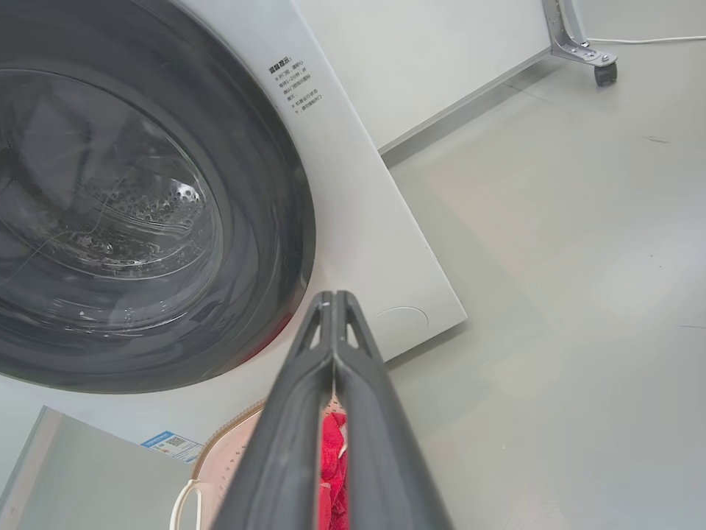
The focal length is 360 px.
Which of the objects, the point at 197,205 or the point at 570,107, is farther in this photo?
the point at 570,107

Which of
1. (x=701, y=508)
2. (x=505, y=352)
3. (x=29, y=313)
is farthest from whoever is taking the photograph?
(x=505, y=352)

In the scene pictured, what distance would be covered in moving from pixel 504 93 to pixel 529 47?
152 millimetres

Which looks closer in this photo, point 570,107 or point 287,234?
point 287,234

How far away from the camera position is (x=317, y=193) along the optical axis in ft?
1.368

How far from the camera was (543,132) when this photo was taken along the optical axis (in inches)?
35.22

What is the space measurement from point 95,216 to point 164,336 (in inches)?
6.53

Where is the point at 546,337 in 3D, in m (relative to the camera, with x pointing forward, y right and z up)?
(0.537, 0.289, -0.108)

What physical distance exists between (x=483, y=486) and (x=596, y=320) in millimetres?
284

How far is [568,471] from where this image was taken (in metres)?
0.409

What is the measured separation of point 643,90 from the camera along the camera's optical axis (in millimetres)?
806

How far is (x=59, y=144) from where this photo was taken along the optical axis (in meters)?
0.359

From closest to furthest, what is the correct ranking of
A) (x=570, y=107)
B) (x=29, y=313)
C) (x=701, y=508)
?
(x=701, y=508) → (x=29, y=313) → (x=570, y=107)

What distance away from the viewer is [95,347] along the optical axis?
1.512ft

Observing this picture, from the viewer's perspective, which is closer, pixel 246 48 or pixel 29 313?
pixel 246 48

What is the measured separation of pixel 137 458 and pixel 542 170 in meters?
1.142

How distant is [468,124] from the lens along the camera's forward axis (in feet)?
3.634

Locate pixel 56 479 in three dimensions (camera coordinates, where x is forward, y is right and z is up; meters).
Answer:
(0.923, -0.821, -0.592)

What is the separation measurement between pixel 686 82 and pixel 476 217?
50.4 cm

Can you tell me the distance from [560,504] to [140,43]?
24.15 inches

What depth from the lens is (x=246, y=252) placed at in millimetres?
424

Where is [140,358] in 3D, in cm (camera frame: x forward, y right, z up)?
(46.9, -28.3, -12.4)

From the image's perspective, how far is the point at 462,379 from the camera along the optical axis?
0.560 m
